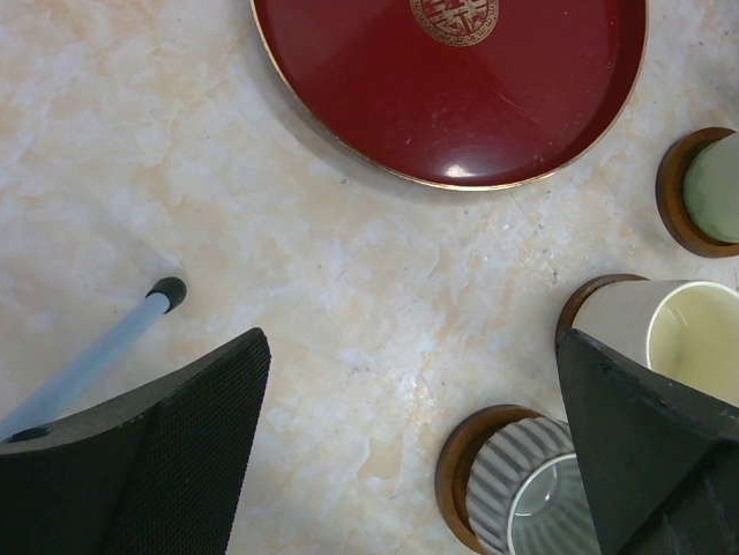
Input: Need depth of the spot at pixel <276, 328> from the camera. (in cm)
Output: About 35.4 cm
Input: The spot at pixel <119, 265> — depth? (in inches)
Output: About 13.5 in
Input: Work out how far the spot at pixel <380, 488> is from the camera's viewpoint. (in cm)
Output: About 35.7 cm
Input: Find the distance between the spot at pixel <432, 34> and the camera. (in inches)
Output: About 14.7 in
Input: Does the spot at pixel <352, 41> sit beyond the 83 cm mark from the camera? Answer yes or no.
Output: No
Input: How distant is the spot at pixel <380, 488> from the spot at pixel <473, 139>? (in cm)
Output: About 26.5 cm
